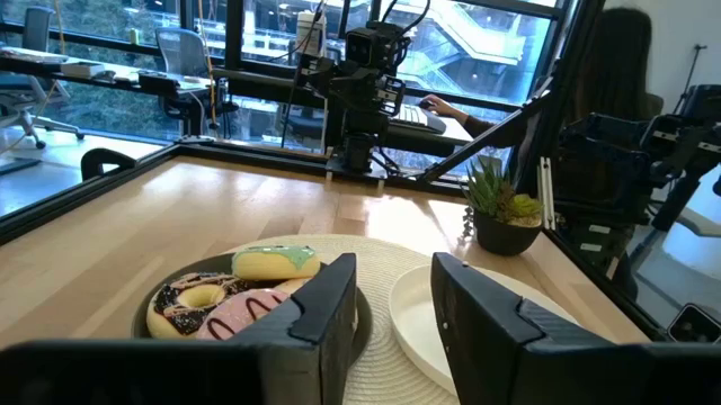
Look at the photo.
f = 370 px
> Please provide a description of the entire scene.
A wooden table holds a round woven placemat with a dark plate of decorated donuts and a white plate, and a potted plant stands farther back. Two dark gripper fingers extend into the foreground, and robotic equipment is mounted beyond the table. In the background, a person sits near large windows, and there are office chairs and desks.
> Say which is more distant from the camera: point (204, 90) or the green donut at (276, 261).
point (204, 90)
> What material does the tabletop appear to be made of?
The tabletop appears to be made of wood.
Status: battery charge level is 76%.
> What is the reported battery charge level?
76%
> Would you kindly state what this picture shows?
The picture shows a robot gripper above a table set with plates, donuts and a potted plant in an office-like room.
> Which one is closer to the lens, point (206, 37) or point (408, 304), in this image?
point (408, 304)
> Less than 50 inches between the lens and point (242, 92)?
Yes
